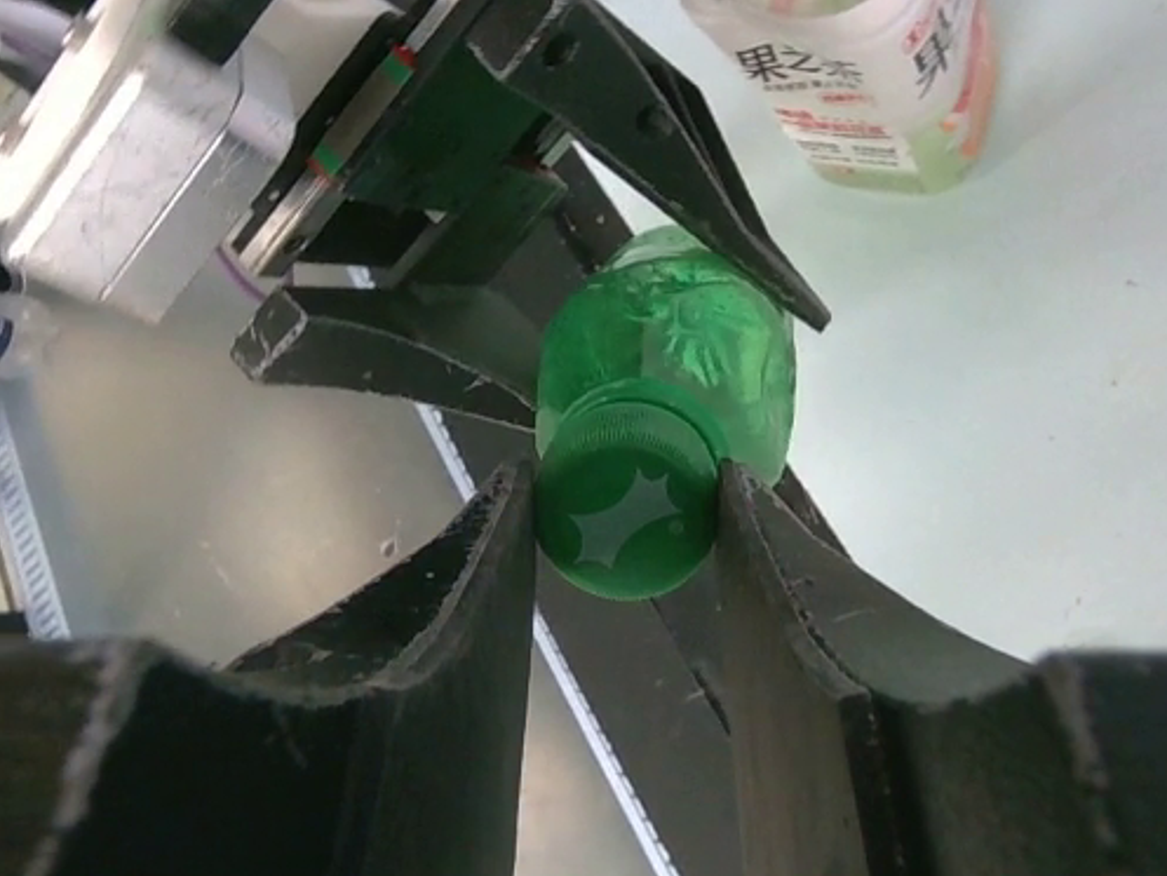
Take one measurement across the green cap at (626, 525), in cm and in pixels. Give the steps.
True span ≈ 3.1 cm
Edge pixels: (626, 402), (626, 600)
Apparent span = 600 - 402 = 198 px
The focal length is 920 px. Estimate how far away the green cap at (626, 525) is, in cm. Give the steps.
Depth = focal length × true span / apparent span = 920 × 3.1 / 198 = 14.4 cm
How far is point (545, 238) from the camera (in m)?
0.514
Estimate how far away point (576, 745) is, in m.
0.463
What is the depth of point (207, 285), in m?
0.638
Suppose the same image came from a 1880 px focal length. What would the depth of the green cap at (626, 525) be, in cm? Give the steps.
Depth = focal length × true span / apparent span = 1880 × 3.1 / 198 = 29.4 cm
